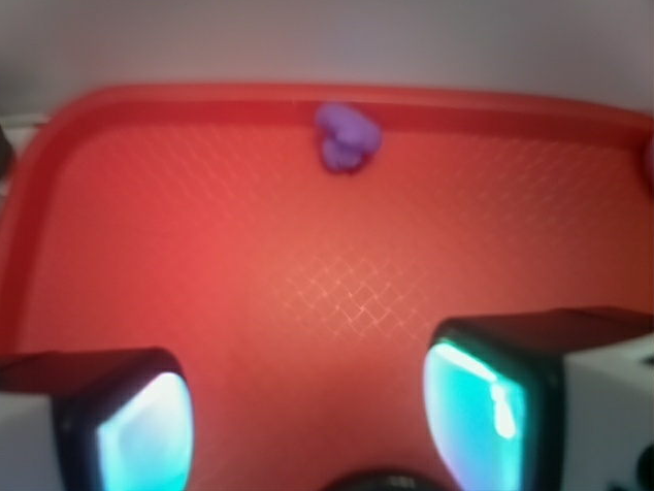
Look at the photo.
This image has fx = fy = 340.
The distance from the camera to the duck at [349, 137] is 16.0 centimeters.
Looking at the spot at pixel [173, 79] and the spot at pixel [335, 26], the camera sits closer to the spot at pixel [335, 26].
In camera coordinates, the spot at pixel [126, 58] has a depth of 16.4 centimeters.
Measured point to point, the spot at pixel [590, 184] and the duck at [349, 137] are 13.6 centimeters apart.
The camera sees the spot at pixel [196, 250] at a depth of 16.5 centimeters.
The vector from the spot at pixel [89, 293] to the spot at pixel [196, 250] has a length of 5.8 centimeters.
